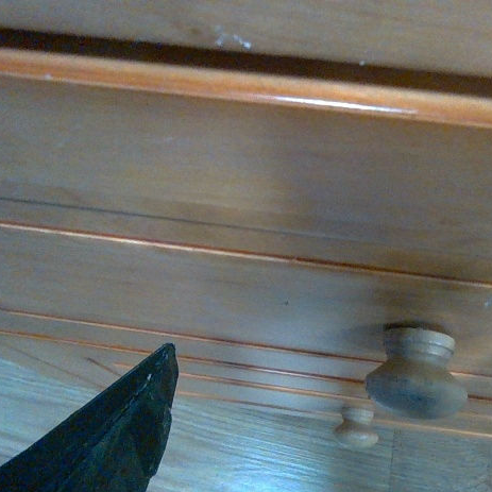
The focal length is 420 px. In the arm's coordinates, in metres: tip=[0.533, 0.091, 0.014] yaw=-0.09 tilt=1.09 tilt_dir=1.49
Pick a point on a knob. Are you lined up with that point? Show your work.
Knob: at (417, 372)
Going straight down, the gripper lands at: (323, 483)
Error right in the image ≈ 0.017 m
Error up in the image ≈ -0.003 m
Image right, in the arm's axes = (cos(yaw), sin(yaw)) = (cos(-0.09), sin(-0.09)) = (0.996, -0.090)
Image up, in the arm's axes = (-sin(yaw), cos(yaw)) = (0.090, 0.996)
Move = error right × image right + error up × image up = 0.017 × (0.996, -0.090) + (-0.003) × (0.090, 0.996) = (0.017, -0.005) m
Target = tip + move = (0.533, 0.091) + (0.017, -0.005) = (0.550, 0.086) m
Distance to move = √(0.017² + (-0.005)²) = 0.018 m
Lined up (within 0.02 m)? 0.018 < 0.02, so yes
